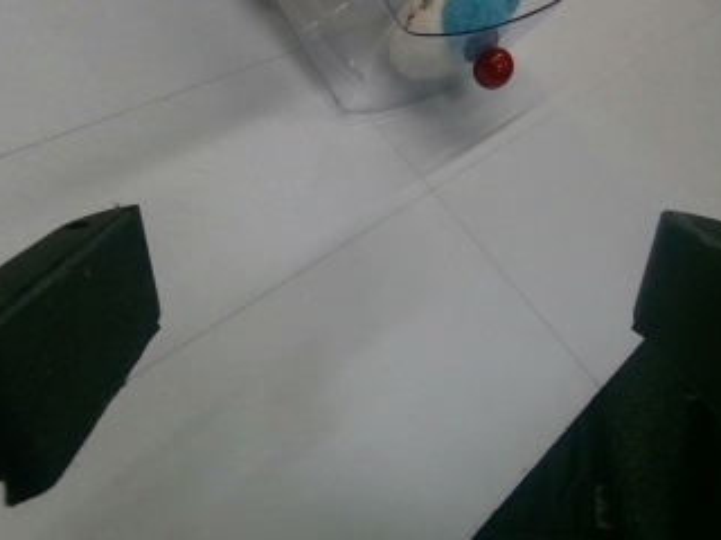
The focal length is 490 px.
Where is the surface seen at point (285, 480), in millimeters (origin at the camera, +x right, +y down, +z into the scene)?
(-23, 65, 151)

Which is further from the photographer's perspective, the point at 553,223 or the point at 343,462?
the point at 553,223

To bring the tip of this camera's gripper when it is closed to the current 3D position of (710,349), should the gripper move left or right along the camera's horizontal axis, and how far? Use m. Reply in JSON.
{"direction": "right", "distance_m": 0.047}

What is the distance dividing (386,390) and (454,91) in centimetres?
15.5

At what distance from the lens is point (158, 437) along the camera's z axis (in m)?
0.147

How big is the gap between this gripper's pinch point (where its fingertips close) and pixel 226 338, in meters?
0.081

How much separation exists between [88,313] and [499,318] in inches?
6.26

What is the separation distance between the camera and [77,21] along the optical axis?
20.2cm

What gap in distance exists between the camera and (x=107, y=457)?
0.462 feet

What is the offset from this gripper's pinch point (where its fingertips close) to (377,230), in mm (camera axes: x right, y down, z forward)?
(2, -11, 91)

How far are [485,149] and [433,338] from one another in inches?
3.99

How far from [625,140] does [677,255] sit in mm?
218

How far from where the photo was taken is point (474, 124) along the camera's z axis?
23.8 centimetres

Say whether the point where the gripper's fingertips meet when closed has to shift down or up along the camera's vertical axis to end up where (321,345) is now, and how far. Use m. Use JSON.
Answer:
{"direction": "down", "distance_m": 0.031}

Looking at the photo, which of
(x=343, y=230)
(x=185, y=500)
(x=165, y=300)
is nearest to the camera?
(x=185, y=500)

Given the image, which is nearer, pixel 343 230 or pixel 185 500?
pixel 185 500

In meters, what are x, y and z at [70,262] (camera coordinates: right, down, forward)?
(-0.039, -0.001, 0.066)

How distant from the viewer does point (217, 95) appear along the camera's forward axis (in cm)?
20.5

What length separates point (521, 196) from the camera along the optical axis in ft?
0.745

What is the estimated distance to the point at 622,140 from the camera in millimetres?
263

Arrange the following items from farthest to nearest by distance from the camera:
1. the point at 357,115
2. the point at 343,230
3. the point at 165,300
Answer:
the point at 357,115, the point at 343,230, the point at 165,300

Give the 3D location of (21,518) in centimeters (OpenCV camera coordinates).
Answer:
(-9.0, 6.6, 12.9)

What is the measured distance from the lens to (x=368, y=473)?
0.159 m

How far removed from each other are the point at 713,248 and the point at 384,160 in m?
0.156

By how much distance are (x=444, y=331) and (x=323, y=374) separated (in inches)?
2.00

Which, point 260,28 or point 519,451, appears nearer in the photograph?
point 519,451

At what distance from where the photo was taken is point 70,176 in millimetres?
174
